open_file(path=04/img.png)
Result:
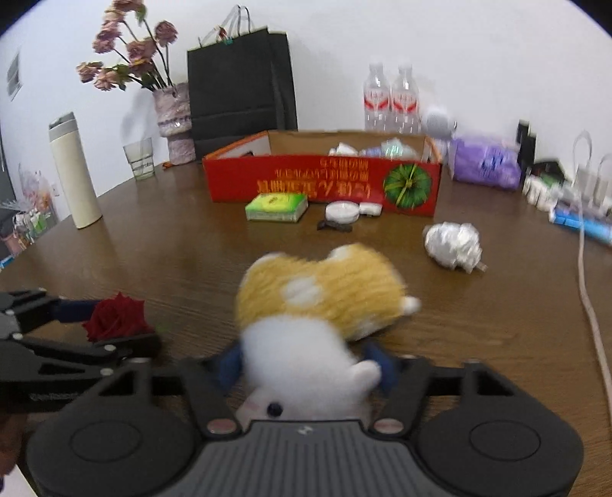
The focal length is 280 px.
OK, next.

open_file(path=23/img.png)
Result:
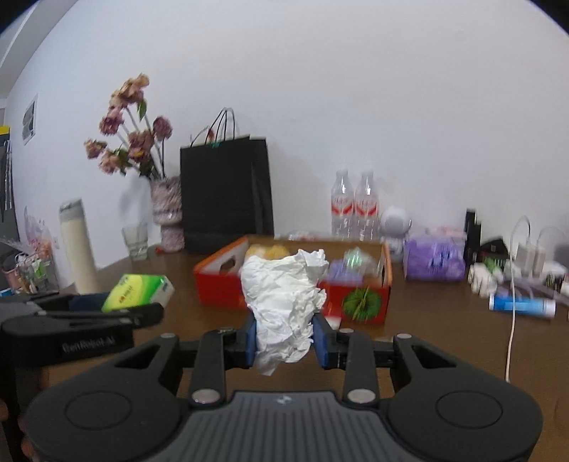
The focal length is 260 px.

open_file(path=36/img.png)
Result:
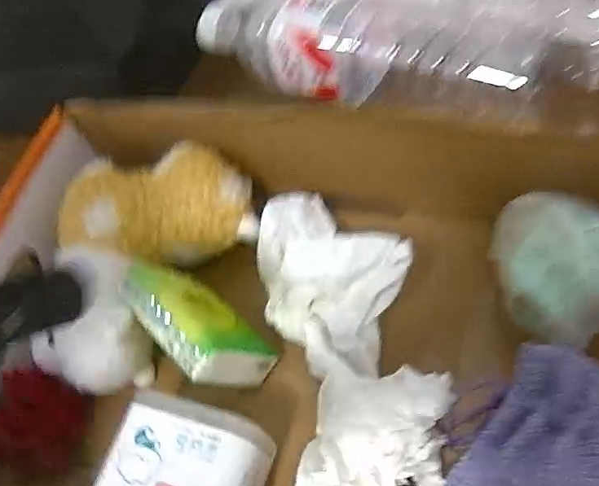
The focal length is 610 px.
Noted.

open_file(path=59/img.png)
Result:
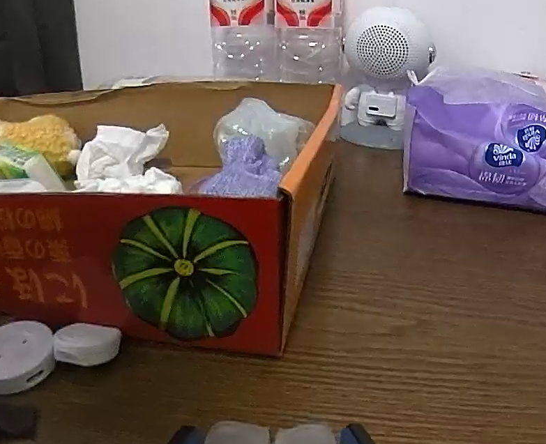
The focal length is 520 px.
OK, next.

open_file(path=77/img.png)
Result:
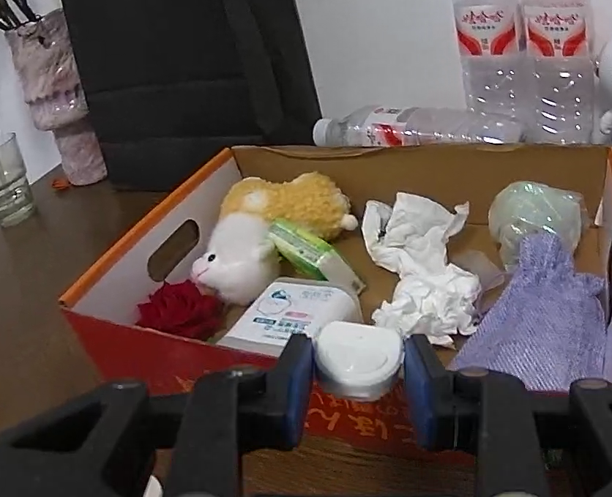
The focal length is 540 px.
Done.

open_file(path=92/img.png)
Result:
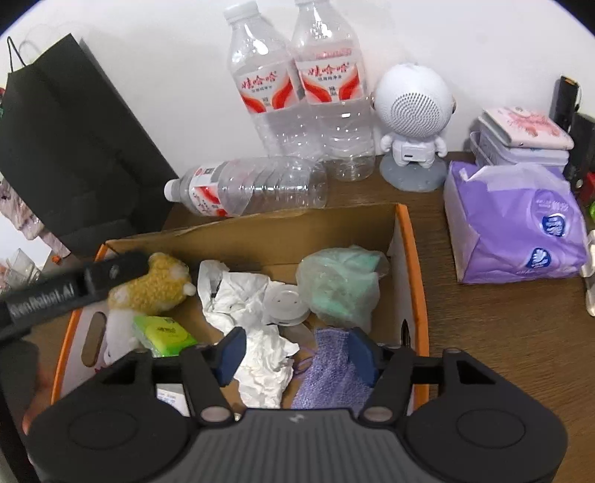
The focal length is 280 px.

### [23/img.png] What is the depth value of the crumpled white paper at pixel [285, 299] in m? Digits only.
0.128

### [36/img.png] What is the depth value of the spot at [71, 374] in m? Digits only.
0.270

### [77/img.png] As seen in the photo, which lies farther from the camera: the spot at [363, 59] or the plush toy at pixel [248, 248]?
spot at [363, 59]

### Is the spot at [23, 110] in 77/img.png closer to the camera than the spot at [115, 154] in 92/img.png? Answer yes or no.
no

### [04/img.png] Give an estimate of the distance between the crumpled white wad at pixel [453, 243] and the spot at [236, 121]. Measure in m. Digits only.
0.580

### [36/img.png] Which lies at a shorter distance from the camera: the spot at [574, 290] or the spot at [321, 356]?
spot at [574, 290]

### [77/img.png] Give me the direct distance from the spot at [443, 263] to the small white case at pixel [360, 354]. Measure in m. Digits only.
0.226

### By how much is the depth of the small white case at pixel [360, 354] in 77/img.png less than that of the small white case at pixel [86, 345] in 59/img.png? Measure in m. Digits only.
0.052

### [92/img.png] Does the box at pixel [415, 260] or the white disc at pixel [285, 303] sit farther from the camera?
white disc

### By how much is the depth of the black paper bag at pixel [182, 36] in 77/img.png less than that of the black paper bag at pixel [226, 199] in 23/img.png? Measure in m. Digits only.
0.191

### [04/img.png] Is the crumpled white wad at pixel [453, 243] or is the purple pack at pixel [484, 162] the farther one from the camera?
purple pack

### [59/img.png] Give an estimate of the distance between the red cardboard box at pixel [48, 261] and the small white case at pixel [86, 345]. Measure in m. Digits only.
0.039

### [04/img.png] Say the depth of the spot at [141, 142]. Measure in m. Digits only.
0.601

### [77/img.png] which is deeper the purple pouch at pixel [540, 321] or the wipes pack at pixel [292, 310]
wipes pack

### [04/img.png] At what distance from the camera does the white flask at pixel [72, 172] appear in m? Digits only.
0.360

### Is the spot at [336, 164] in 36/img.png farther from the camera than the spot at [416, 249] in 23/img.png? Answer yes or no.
no

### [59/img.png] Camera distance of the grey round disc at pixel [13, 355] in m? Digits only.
0.192

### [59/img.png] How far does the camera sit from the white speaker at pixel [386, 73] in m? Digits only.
0.451

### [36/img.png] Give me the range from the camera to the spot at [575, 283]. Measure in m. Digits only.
0.207

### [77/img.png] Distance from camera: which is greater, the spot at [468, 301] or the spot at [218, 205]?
spot at [218, 205]

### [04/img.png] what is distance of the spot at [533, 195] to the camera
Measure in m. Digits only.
0.365

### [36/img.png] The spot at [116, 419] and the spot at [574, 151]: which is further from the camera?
spot at [116, 419]

